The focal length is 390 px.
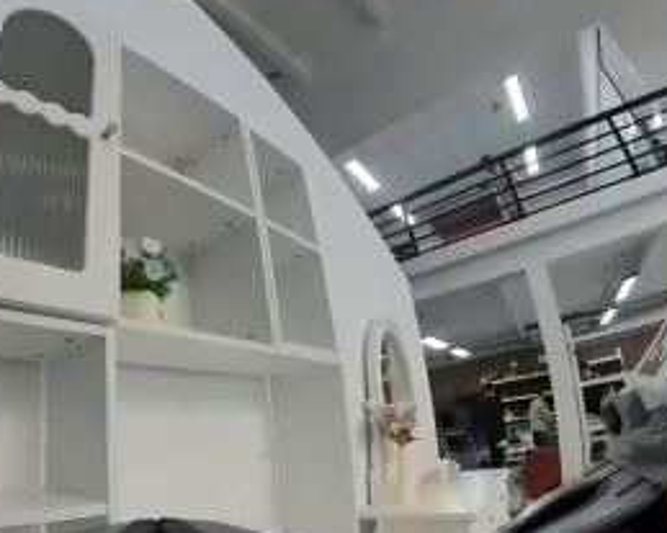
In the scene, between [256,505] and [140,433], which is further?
[256,505]

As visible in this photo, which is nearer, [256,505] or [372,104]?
[256,505]

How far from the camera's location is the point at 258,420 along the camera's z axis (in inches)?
40.94

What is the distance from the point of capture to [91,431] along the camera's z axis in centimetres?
41.8

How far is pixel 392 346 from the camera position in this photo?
2.180 metres

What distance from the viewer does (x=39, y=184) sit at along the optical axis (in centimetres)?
41.8

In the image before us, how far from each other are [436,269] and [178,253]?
172.11 inches

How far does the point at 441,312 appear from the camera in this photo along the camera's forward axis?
5.881 m

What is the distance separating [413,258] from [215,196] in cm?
450.5

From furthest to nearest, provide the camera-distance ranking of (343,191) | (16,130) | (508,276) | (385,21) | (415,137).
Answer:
(415,137), (385,21), (508,276), (343,191), (16,130)

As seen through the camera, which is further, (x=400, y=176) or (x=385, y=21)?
(x=400, y=176)

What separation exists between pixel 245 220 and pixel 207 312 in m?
0.243

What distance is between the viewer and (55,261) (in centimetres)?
40.0

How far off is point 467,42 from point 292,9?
7.963ft

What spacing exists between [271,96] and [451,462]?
82.87 inches

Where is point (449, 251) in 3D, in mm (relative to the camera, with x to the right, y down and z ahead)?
(1378, -194, 4993)

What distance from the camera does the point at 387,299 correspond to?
2472mm

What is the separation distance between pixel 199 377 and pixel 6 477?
524 millimetres

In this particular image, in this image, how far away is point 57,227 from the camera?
42.1cm

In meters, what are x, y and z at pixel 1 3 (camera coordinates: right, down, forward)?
(-0.494, -0.492, 0.451)

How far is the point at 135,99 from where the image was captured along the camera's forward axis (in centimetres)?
84.2

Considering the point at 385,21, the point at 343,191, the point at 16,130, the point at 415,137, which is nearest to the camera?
the point at 16,130

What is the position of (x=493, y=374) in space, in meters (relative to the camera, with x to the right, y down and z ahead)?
(3.086, 1.906, 7.607)
